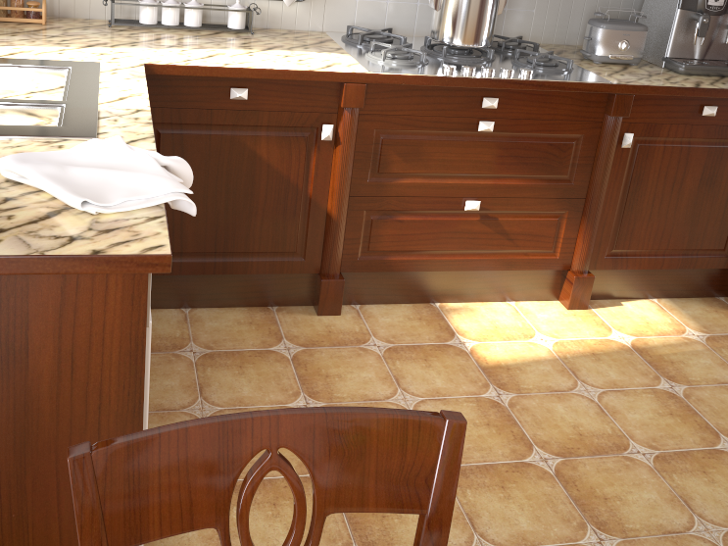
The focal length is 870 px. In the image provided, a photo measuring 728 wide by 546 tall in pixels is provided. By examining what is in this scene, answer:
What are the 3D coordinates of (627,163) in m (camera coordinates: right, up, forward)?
(0.89, 0.37, 2.96)

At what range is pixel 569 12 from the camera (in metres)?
3.27

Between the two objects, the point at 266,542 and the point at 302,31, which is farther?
the point at 302,31

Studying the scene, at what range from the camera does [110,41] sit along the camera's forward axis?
2523 millimetres

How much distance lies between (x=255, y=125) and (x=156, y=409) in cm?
86

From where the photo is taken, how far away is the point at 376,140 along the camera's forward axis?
2.68 meters

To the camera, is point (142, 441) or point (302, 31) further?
point (302, 31)

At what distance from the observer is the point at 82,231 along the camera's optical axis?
4.35ft

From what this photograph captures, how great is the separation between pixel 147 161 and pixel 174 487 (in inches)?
37.4

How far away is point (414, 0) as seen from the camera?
10.1ft

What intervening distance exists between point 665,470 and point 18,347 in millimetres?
1718

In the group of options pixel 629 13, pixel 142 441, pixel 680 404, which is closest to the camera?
pixel 142 441

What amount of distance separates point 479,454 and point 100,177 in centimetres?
129

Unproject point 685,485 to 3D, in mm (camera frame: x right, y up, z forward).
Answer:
(805, -528, 2311)

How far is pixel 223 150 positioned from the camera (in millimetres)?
2549

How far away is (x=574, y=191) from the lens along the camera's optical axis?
9.67 feet

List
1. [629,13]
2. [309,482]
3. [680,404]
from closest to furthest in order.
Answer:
[309,482] → [680,404] → [629,13]

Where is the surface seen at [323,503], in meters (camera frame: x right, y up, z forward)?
(-0.04, -0.20, 0.79)

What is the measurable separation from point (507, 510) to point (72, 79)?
4.83ft

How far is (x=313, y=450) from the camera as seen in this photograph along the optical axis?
30.5 inches

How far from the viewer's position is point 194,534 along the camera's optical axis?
193 cm

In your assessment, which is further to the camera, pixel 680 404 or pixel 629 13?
pixel 629 13

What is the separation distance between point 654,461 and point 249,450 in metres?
1.87
